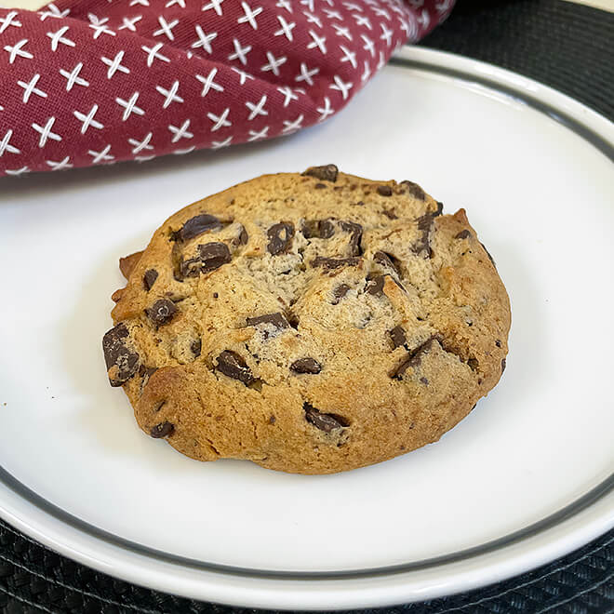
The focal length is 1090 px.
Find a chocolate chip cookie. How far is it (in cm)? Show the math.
Pixel: (307, 324)
Endpoints: (103, 343), (508, 304)
Span in pixels = √((508 − 103)² + (343 − 304)²) = 407 px
Physical span ≈ 9.2 cm
Depth = focal length × physical span / span in pixels = 1090 × 9.2 / 407 = 24.6 cm
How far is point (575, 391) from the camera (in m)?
0.252
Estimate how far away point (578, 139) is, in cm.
31.7
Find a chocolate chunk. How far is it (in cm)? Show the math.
Pixel: (119, 355)
Endpoints: (115, 326), (123, 383)
Span in pixels = √((123 − 115)² + (383 − 326)²) = 58 px
Physical span ≈ 1.3 cm
Depth = focal length × physical span / span in pixels = 1090 × 1.3 / 58 = 24.4 cm
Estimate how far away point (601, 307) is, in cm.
26.9
